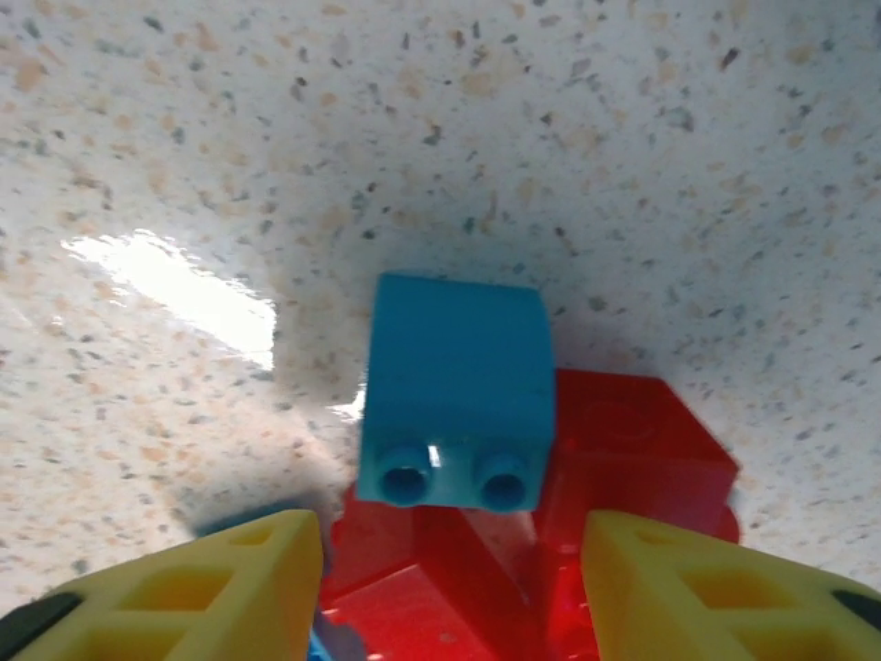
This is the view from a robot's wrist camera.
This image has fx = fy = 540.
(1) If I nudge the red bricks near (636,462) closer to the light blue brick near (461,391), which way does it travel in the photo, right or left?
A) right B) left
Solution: B
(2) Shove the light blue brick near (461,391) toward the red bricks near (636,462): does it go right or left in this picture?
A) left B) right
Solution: B
